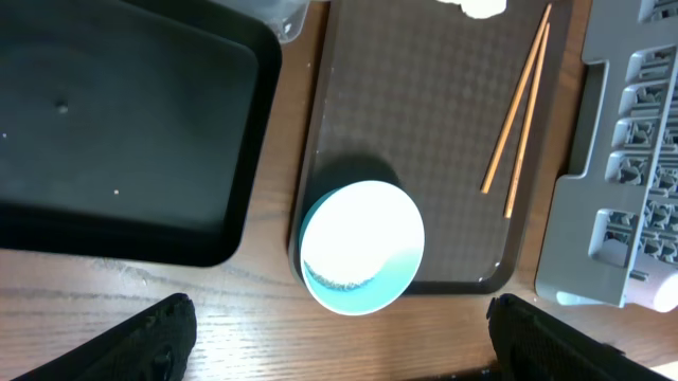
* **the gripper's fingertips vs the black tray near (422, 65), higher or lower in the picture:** Lower
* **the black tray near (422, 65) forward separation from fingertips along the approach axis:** 30.0 centimeters
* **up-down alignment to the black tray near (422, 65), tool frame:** Up: 3.3 centimeters
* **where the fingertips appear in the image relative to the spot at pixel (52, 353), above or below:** Above
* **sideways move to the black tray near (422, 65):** Right: 8.2 centimeters
